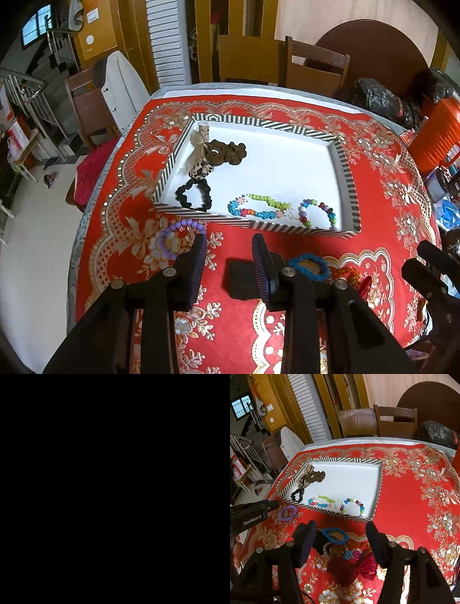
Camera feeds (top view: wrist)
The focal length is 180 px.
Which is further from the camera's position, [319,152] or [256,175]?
[319,152]

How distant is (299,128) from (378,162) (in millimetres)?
264

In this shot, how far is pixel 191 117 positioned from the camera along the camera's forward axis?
34.9 cm

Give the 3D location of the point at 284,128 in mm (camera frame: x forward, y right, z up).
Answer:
(354, 116, 139)

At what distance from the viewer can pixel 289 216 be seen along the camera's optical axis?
0.27 meters

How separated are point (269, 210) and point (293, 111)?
12.97 inches

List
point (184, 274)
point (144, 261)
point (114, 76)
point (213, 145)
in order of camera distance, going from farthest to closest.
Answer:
point (114, 76)
point (213, 145)
point (144, 261)
point (184, 274)

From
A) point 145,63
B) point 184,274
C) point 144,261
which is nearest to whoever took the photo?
point 184,274

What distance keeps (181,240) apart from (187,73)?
1113 mm

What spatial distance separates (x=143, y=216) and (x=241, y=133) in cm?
26.2

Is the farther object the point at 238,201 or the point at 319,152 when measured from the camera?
the point at 319,152

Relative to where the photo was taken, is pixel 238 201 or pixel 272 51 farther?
pixel 272 51

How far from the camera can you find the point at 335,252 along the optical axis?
240 millimetres

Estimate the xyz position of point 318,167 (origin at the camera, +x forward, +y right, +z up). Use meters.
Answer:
(0.328, 0.181, 0.053)

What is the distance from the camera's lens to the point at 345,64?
0.62 m

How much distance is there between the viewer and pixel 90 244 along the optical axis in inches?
9.18

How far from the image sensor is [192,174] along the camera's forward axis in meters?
0.29

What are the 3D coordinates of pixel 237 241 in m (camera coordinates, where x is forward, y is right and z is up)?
(0.253, 0.010, -0.070)

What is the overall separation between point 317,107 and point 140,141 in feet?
1.71

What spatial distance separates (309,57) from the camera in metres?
0.64

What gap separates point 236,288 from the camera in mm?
194

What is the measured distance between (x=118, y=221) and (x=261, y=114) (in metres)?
0.41

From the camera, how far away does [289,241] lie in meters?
0.25
